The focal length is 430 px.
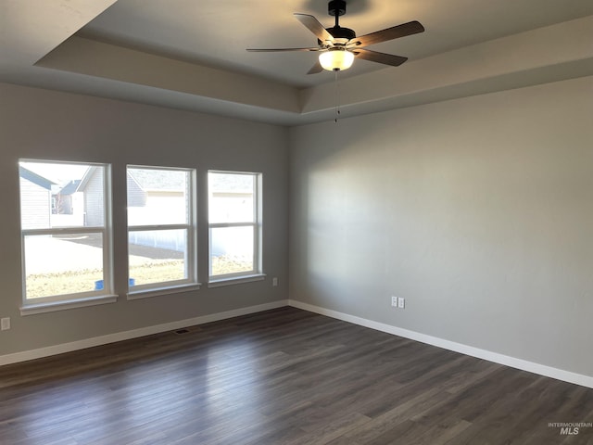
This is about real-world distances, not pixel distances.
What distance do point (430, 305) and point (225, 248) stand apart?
2.64m

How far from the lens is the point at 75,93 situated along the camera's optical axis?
13.7ft

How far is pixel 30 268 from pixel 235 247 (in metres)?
2.38

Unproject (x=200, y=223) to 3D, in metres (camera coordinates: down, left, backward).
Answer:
(0.02, 1.17, -5.22)

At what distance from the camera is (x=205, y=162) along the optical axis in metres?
5.20

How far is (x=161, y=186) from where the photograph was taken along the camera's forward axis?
4973mm

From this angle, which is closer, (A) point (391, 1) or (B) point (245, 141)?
(A) point (391, 1)

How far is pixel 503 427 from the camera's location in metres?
2.90

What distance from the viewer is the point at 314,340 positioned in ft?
15.3

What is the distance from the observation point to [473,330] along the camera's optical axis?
4.22 meters

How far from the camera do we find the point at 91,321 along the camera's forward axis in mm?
4391

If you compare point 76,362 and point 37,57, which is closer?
point 37,57

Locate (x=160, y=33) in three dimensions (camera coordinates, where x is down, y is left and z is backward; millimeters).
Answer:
(-1490, 1072, -3383)

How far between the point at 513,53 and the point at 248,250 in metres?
3.85

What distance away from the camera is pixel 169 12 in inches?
117

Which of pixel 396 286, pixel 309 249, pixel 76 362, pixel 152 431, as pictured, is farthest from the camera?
pixel 309 249

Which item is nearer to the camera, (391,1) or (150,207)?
(391,1)

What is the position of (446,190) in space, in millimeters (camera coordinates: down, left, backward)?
(-329, -1539, -4402)

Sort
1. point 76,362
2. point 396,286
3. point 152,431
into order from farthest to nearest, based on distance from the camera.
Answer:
1. point 396,286
2. point 76,362
3. point 152,431

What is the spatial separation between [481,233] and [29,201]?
4.35 meters

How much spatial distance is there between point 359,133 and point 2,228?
12.6 ft

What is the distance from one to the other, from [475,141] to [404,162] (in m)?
0.81

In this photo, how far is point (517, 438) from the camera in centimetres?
278
